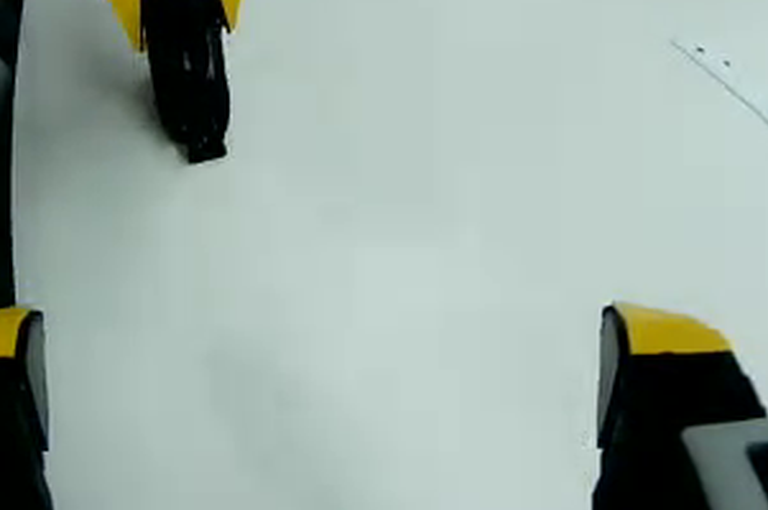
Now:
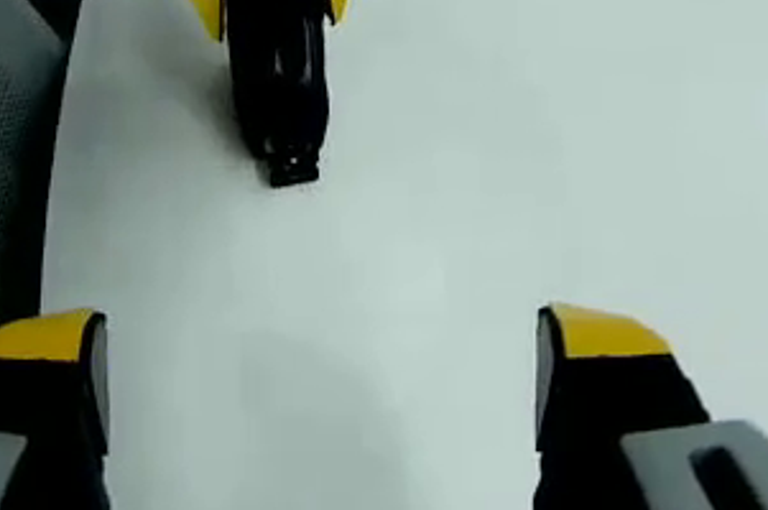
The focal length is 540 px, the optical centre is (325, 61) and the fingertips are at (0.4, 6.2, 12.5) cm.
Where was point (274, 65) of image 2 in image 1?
[184, 63]
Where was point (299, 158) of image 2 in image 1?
[209, 137]
